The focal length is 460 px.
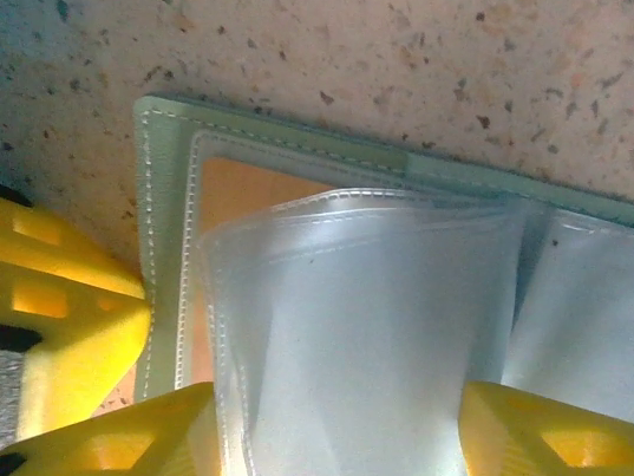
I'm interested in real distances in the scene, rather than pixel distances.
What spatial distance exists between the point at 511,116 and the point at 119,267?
3.89 inches

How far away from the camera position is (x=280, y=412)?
0.364 feet

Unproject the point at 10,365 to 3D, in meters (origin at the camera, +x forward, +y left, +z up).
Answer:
(0.076, 0.049, -0.020)

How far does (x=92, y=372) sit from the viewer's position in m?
0.096

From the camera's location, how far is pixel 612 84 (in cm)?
7.7

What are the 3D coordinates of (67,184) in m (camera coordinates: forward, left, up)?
(0.120, 0.064, 0.014)

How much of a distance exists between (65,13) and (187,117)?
36 millimetres

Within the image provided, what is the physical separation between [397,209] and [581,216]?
35 mm

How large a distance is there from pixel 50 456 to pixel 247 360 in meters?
0.049

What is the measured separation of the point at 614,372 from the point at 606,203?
3.4cm

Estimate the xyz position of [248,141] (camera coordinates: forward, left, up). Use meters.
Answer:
(0.101, 0.015, 0.021)

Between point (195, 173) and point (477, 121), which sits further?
point (195, 173)

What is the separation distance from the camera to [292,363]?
0.106 metres

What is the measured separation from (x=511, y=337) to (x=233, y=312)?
0.061 meters

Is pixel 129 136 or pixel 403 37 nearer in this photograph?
pixel 403 37

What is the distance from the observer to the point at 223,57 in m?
0.096

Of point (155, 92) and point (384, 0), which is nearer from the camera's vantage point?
point (384, 0)

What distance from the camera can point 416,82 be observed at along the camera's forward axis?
0.284 feet

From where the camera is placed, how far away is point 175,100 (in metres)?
0.103

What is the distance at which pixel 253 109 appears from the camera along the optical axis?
98mm

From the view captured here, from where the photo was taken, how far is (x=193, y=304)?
0.119 metres
